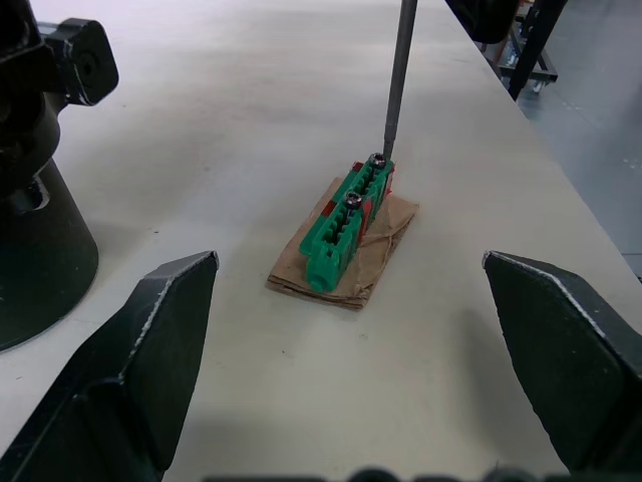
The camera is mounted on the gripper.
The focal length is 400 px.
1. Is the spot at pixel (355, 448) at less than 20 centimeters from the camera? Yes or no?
yes
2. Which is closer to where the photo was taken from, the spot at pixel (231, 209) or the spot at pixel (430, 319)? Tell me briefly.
The spot at pixel (430, 319), it seems.
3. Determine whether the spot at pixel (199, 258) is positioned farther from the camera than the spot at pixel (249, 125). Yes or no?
no
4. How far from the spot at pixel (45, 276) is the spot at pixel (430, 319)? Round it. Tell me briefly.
Somewhere around 9 centimeters.
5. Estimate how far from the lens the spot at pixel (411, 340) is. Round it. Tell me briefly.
10 centimeters, roughly.
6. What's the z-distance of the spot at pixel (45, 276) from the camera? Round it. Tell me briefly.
I'd estimate 9 centimeters.
